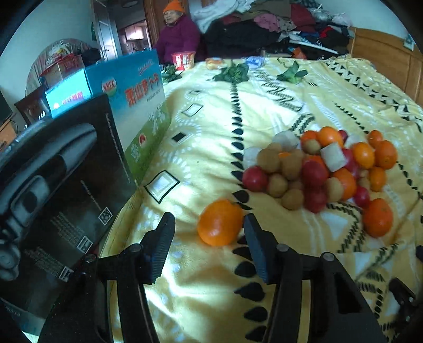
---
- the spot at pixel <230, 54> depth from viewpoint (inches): 41.7
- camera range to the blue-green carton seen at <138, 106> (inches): 7.0
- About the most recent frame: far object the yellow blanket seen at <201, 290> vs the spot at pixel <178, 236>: spot at pixel <178, 236>
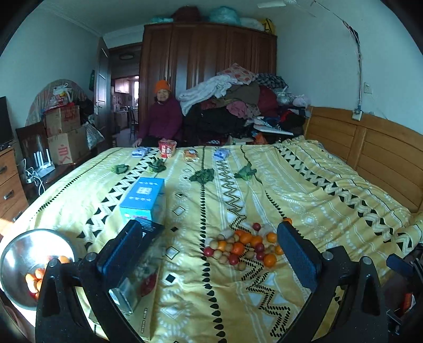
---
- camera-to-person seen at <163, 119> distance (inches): 62.4
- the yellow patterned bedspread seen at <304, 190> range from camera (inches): 28.7
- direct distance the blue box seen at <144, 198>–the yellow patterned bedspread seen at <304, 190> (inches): 28.7
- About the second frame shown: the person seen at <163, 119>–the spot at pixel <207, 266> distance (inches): 61.4
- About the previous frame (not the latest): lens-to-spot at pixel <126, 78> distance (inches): 5.6
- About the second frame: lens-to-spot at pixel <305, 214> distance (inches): 21.9
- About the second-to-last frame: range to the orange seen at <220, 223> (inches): 4.6
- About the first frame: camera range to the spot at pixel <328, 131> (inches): 6.6
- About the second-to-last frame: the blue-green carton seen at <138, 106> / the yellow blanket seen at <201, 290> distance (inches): 8.2
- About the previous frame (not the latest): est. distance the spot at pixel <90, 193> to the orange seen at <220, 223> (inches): 3.8
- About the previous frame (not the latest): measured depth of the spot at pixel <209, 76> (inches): 21.9
